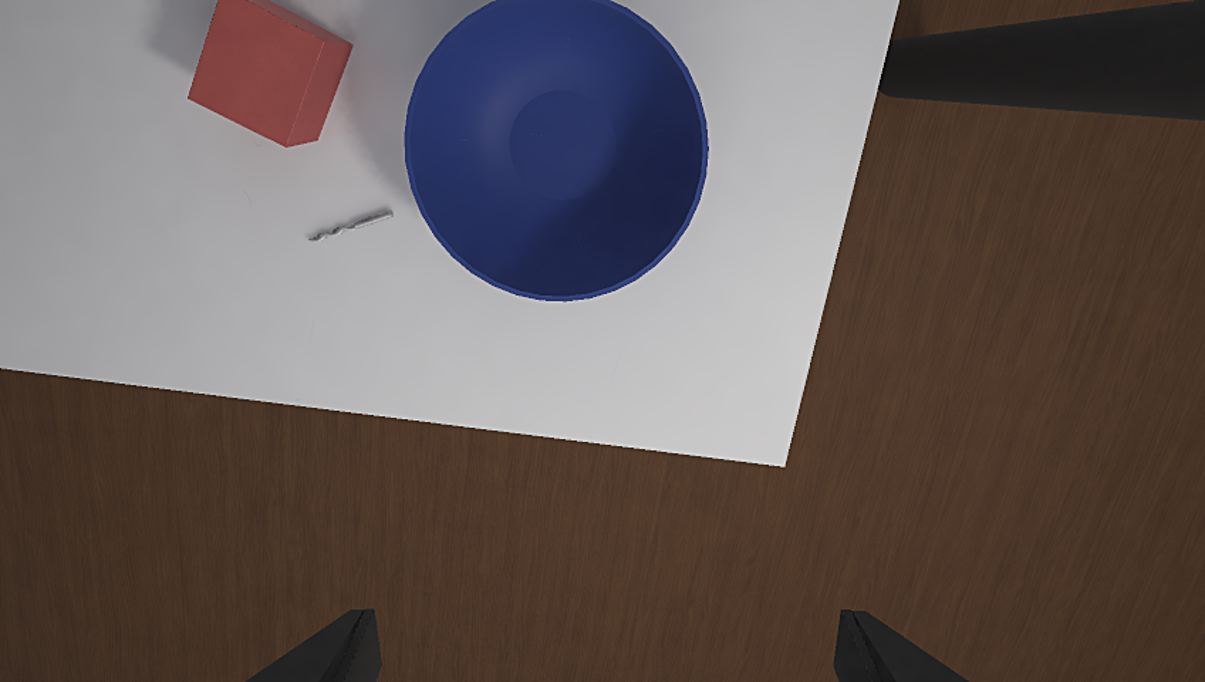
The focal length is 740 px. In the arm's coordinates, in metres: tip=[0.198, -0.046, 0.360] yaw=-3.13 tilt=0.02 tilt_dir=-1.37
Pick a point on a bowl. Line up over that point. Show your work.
Bowl: pixel (556, 147)
Where the gripper would land: (609, 240)
Offset right in the picture: about -0.031 m
Offset up in the picture: about 0.051 m
Picture right, in the arm's axes = (cos(yaw), sin(yaw)) = (cos(-3.13), sin(-3.13)) = (-1.000, -0.012)
Picture up, in the arm's axes = (-sin(yaw), cos(yaw)) = (0.012, -1.000)
Move = offset right * picture right + offset up * picture up = -0.031 * (-1.000, -0.012) + 0.051 * (0.012, -1.000) = (0.032, -0.051) m
Target = tip + move = (0.198, -0.046) + (0.032, -0.051) = (0.230, -0.097) m
Length of the move = sqrt(0.032^2 + (-0.051)^2) = 0.060 m
Lined up before the move (within 0.02 m)? 0.060 >= 0.02, so no
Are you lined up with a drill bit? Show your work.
Drill bit: pixel (354, 225)
Where the gripper would land: (609, 240)
Offset right in the picture: about -0.155 m
Offset up in the picture: about 0.006 m
Picture right, in the arm's axes = (cos(yaw), sin(yaw)) = (cos(-3.13), sin(-3.13)) = (-1.000, -0.012)
Picture up, in the arm's axes = (-sin(yaw), cos(yaw)) = (0.012, -1.000)
Move = offset right * picture right + offset up * picture up = -0.155 * (-1.000, -0.012) + 0.006 * (0.012, -1.000) = (0.155, -0.004) m
Target = tip + move = (0.198, -0.046) + (0.155, -0.004) = (0.353, -0.050) m
Length of the move = sqrt(0.155^2 + (-0.004)^2) = 0.155 m
Lined up (within 0.02 m)? 0.155 >= 0.02, so no
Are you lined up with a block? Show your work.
Block: pixel (269, 70)
Where the gripper would land: (609, 240)
Offset right in the picture: about -0.176 m
Offset up in the picture: about 0.093 m
Picture right, in the arm's axes = (cos(yaw), sin(yaw)) = (cos(-3.13), sin(-3.13)) = (-1.000, -0.012)
Picture up, in the arm's axes = (-sin(yaw), cos(yaw)) = (0.012, -1.000)
Move = offset right * picture right + offset up * picture up = -0.176 * (-1.000, -0.012) + 0.093 * (0.012, -1.000) = (0.177, -0.091) m
Target = tip + move = (0.198, -0.046) + (0.177, -0.091) = (0.375, -0.137) m
Length of the move = sqrt(0.177^2 + (-0.091)^2) = 0.199 m
Lined up (within 0.02 m)? 0.199 >= 0.02, so no
